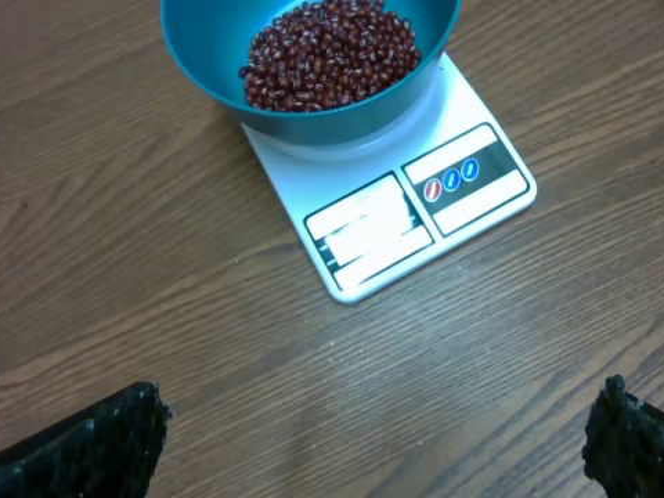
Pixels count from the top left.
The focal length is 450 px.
Figure out whether the bright blue bowl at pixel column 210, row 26 lies left or right of the hand.
left

The gripper tips — how far from the scale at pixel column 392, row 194, in centimetres? Just the number.
21.0

Report the bright blue bowl's offset above or below the gripper's aim line in the gripper's frame. [centimetres]
up: 7.5

How far is it, along the gripper's heading, from the fingertips to the bright blue bowl, in centimetres? Just the number.
24.1

